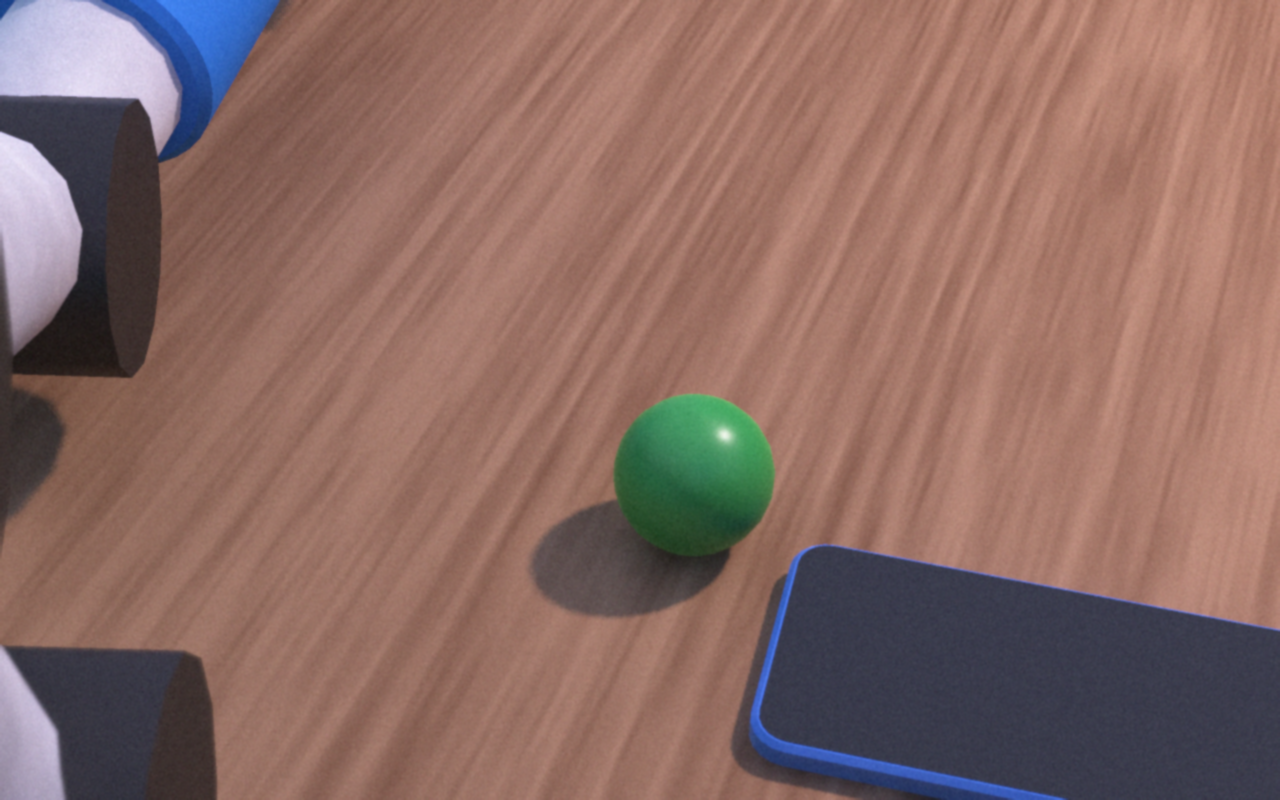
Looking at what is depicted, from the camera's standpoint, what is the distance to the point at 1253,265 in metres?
0.714

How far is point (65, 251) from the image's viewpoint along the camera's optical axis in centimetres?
51.2

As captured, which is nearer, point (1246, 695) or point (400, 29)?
point (1246, 695)

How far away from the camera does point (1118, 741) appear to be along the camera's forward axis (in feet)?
1.794

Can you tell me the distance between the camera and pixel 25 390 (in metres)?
0.644

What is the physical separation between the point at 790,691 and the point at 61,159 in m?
0.224

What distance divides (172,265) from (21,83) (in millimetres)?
111

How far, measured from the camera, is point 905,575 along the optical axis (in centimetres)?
58.8

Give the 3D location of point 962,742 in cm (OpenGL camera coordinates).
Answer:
(7.8, -8.3, -54.5)

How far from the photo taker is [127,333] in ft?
1.920

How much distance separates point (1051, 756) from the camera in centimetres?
54.2

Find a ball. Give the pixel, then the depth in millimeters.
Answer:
(694, 474), 574 millimeters

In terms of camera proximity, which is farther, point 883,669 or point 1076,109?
point 1076,109

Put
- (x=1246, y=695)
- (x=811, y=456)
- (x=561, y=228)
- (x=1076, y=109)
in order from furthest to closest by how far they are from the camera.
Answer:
(x=1076, y=109) → (x=561, y=228) → (x=811, y=456) → (x=1246, y=695)

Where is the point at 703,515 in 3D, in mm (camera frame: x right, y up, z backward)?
(16, -30, -576)

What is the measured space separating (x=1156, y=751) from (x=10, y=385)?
368 millimetres

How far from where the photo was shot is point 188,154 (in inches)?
29.04

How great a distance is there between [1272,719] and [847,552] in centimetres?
11.5
